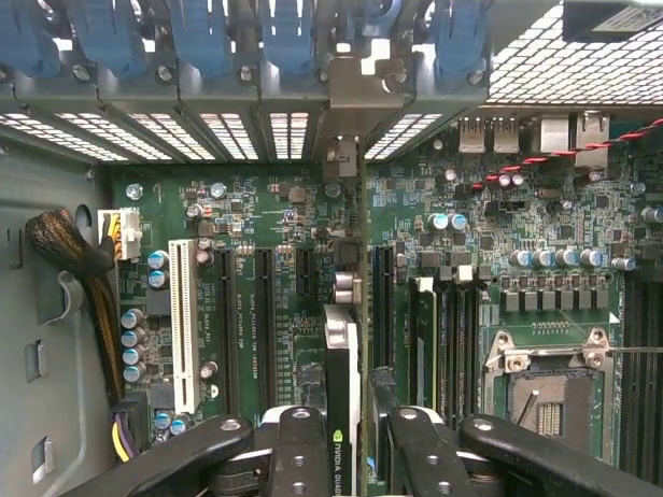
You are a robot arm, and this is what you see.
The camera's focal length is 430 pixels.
the motherboard at (499, 222) ↔ the gpu at (343, 400) distance	13.7 cm
measured depth of the spot at (652, 116)	21.3 cm
distance camera to the gpu at (343, 400)	15.3 cm
more distant of the blue retention clips at (290, 28) / the motherboard at (499, 222)	the motherboard
the spot at (56, 491) depth estimate	16.7 cm
the spot at (216, 246) depth from viewpoint	21.9 cm
the spot at (648, 152) distance from lens	22.7 cm
